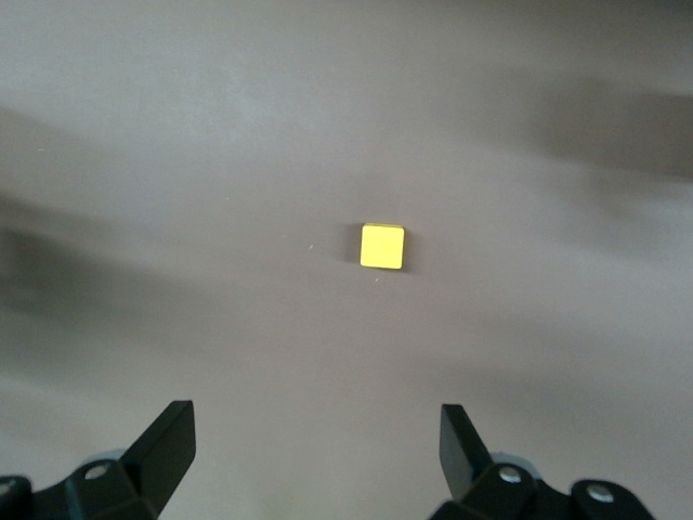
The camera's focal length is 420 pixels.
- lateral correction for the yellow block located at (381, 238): right
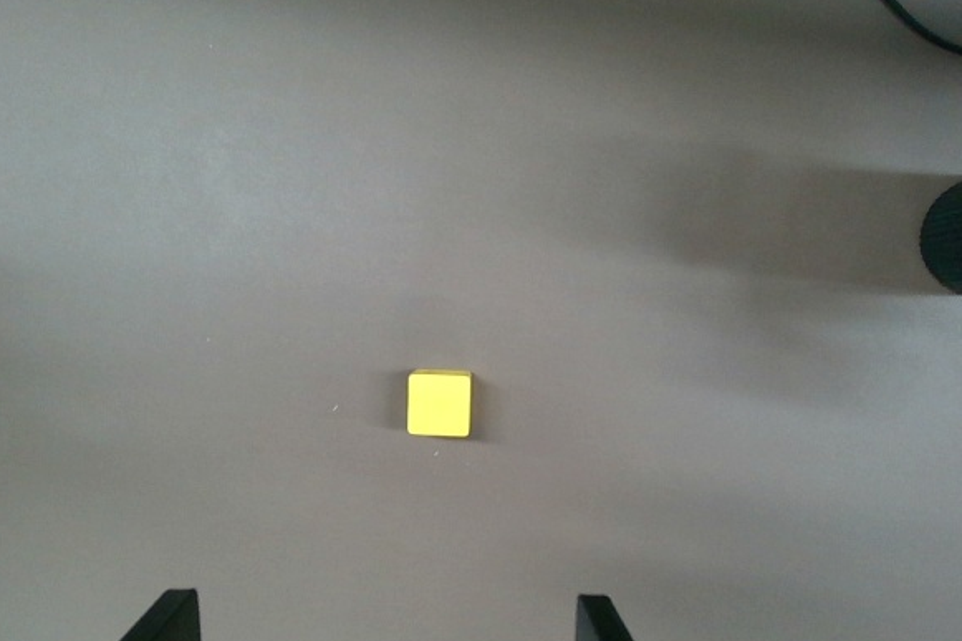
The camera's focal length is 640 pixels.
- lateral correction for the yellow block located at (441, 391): right
